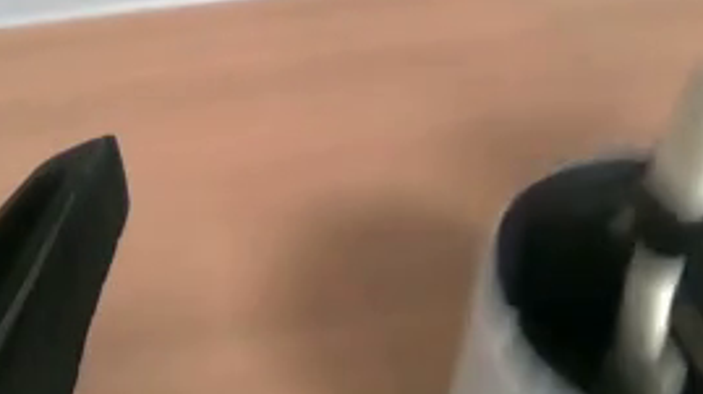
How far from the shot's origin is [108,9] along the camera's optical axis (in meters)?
0.73

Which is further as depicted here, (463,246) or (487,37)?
(487,37)

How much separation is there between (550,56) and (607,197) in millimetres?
400

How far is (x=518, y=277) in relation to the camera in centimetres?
31.3

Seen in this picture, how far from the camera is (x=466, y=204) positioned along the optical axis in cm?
59.7

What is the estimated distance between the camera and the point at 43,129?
626 mm

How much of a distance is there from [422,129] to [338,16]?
0.506 ft

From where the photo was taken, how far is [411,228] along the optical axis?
1.907ft

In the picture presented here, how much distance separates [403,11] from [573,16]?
6.17 inches

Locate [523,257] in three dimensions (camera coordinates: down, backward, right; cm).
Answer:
(2.3, -31.8, 6.6)

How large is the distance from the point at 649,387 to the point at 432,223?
0.30m

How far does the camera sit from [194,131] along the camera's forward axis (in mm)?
633

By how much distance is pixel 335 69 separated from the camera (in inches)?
27.17

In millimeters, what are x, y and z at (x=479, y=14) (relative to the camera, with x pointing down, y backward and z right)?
(-165, -753, 115)

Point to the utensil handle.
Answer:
[696, 150]

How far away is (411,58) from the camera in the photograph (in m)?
0.71
